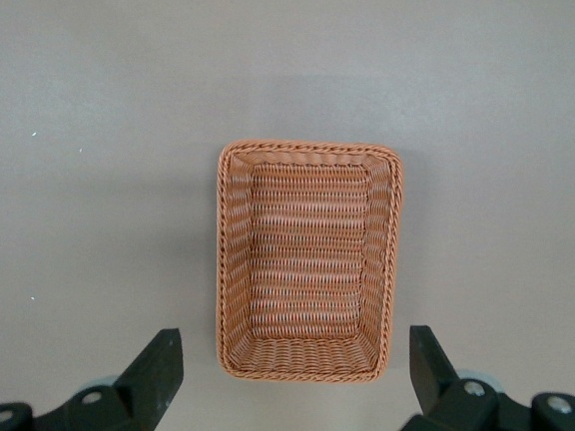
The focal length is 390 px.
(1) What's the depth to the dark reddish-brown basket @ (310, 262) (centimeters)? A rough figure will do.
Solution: 58 centimeters.
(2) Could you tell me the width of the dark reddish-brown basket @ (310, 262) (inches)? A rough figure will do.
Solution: 10 inches.
